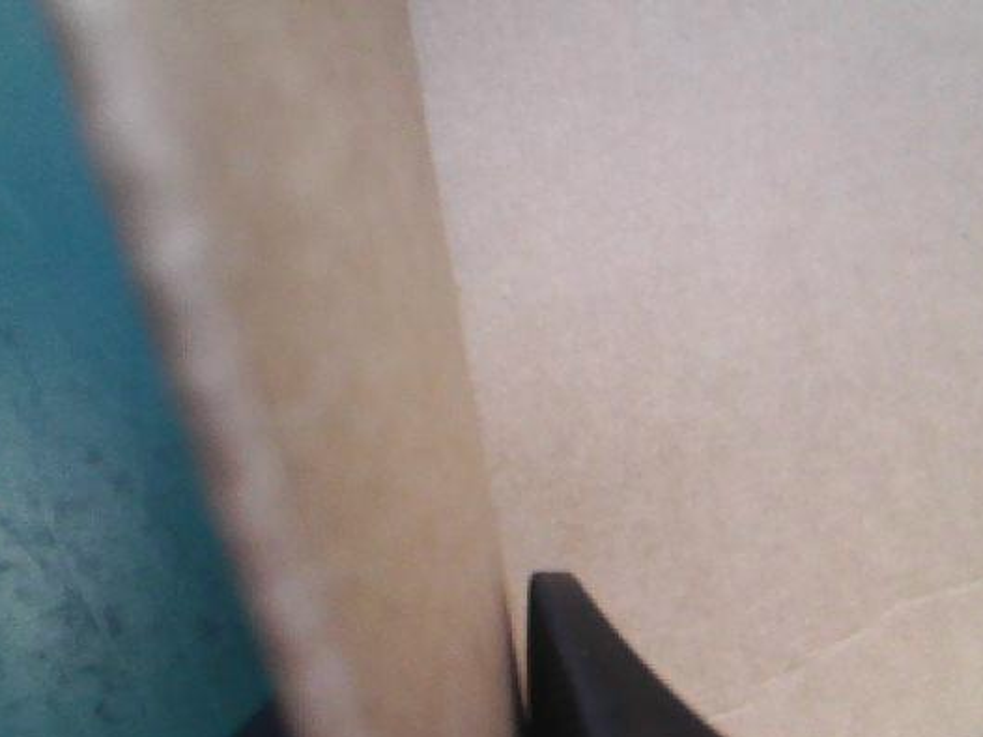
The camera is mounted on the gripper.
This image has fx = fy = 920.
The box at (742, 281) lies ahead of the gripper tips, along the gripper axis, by 7 centimeters.
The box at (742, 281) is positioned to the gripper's right.
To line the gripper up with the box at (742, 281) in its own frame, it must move 3 centimeters up.
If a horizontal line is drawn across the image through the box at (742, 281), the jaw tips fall below it.
